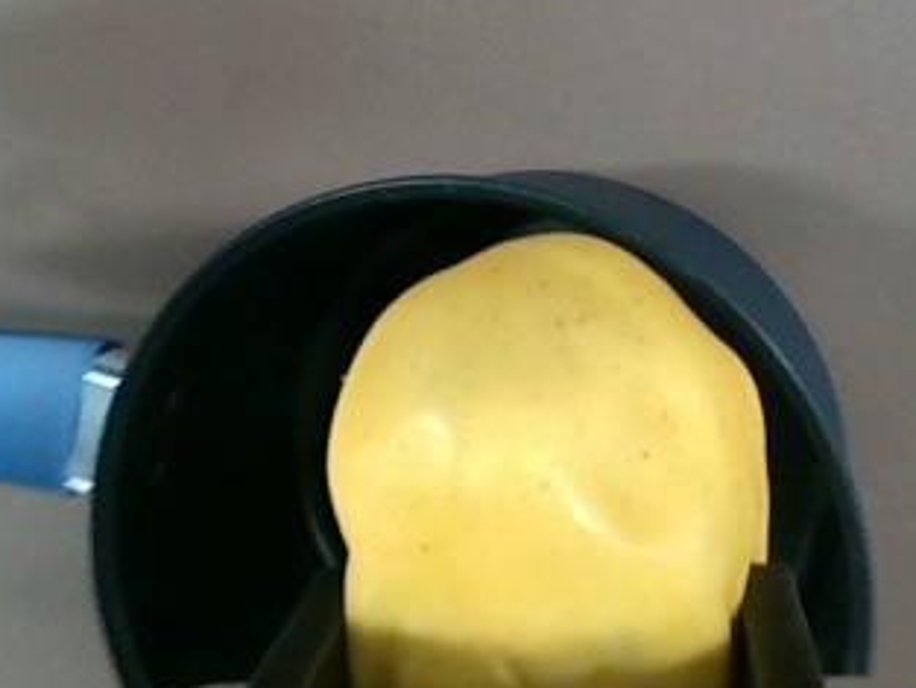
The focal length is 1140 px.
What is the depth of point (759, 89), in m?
0.289
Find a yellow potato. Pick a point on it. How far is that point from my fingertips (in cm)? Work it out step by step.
Where the fingertips would meet: at (553, 622), depth ≈ 16.4 cm
Yellow potato: at (545, 446), depth ≈ 13.5 cm
Forward = object depth − fingertip depth = 13.5 − 16.4 = -2.9 cm
Right of the fingertips ≈ 0.1 cm
Down from the fingertips ≈ -3.1 cm
Total distance = √(forward² + right² + down²) = √((-2.9)² + 0.1² + (-3.1)²) = 4.2 cm
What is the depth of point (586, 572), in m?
0.134
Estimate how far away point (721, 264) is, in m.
0.242
